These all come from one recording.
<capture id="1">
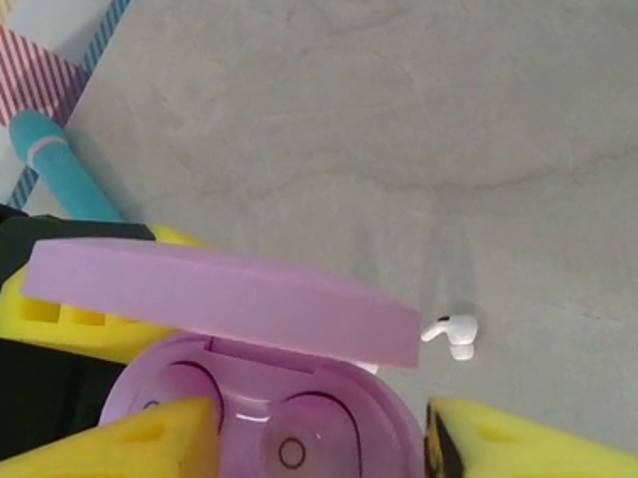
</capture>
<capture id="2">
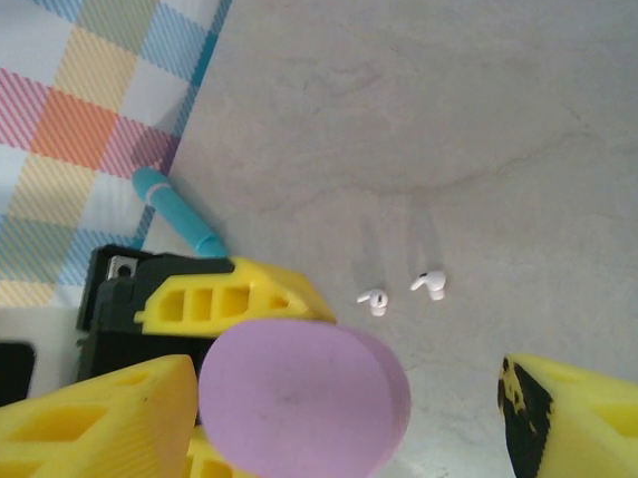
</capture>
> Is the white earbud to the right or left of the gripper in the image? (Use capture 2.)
right
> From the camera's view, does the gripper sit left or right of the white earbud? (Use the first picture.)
left
